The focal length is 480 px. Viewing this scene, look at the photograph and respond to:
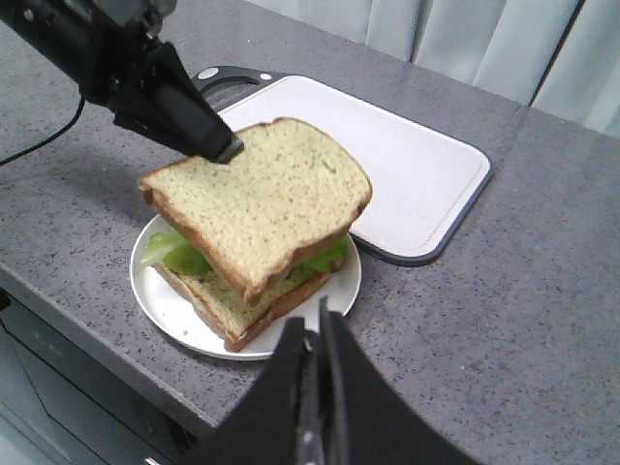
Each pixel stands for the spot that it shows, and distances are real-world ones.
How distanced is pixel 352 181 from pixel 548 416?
21.8cm

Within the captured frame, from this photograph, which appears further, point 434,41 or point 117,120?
point 434,41

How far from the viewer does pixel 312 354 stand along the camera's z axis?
95mm

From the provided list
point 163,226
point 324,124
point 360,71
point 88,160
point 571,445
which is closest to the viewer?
point 571,445

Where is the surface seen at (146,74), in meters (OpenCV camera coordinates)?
(-0.104, -0.096, 0.313)

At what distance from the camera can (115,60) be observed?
31.2cm

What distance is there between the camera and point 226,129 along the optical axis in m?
0.342

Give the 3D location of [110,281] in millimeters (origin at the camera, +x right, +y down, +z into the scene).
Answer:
(-154, 47, 377)

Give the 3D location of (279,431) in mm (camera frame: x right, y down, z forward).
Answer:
(-4, 30, 68)

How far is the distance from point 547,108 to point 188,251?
583 mm

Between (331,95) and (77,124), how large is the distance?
1.024 ft

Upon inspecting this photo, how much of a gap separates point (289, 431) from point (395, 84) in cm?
69.0

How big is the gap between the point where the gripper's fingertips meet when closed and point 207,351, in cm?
23.0

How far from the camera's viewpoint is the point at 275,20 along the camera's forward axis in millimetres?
830

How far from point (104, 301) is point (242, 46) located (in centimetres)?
49.8

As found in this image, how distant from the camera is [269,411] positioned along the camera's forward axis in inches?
2.92

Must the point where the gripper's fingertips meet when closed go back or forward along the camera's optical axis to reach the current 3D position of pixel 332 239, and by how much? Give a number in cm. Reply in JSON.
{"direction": "forward", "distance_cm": 23.1}

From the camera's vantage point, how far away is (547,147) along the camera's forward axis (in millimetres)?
624

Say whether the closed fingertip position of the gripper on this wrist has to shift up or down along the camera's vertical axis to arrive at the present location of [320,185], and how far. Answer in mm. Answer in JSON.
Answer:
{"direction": "up", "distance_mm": 59}

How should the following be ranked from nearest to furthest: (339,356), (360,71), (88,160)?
(339,356), (88,160), (360,71)

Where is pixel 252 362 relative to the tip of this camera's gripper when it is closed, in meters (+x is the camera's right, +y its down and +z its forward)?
(-0.042, 0.069, 0.224)

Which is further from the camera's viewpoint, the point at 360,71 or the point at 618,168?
the point at 360,71

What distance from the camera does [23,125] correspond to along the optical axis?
514 millimetres

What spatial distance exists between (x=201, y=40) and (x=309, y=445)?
73.8 cm

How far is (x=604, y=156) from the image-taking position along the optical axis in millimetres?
628

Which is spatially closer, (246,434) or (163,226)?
(246,434)

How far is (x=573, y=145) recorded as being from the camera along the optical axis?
63.7cm
